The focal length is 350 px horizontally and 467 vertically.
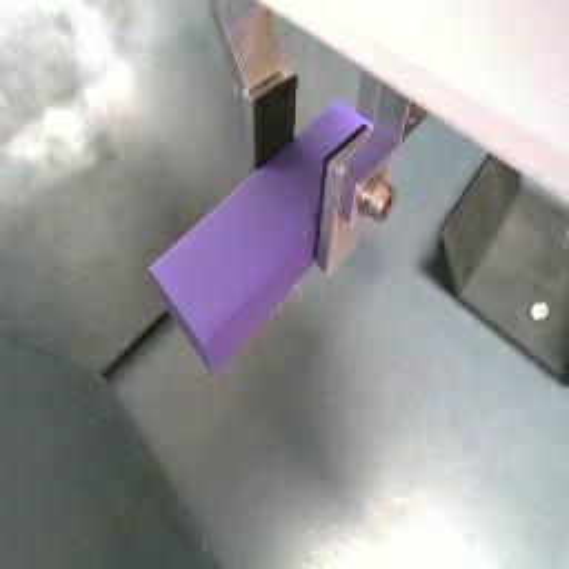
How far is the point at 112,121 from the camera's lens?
23.1 cm

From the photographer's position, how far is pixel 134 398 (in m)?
0.23

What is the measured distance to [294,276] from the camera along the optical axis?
15.5 cm

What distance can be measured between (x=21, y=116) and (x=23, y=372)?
11.4 cm

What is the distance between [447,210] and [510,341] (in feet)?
0.32

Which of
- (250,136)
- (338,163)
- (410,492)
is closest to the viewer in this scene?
(338,163)

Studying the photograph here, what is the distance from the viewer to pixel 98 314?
225mm

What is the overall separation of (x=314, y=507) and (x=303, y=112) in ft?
0.79

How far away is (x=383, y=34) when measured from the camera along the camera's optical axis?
0.07m

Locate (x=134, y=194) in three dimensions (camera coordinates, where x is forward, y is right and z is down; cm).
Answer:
(23.7, -9.8, -4.7)

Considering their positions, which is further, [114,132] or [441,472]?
[114,132]

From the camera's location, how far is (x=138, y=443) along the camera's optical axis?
0.20 metres

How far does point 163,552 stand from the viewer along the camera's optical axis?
165 mm

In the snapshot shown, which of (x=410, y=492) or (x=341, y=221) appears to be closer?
(x=341, y=221)

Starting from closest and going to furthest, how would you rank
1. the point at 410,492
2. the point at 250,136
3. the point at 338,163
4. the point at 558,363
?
the point at 338,163
the point at 250,136
the point at 410,492
the point at 558,363

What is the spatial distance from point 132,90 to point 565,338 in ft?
1.05

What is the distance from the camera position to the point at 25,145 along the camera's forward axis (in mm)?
207

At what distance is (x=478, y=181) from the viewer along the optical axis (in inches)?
10.25

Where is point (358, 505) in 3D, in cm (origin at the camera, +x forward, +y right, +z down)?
(19.6, 4.6, 9.3)

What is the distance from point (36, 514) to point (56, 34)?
207 millimetres

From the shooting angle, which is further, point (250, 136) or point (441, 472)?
point (441, 472)

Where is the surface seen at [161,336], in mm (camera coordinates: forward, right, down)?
(247, -83, 27)

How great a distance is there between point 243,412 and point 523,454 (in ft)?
0.56
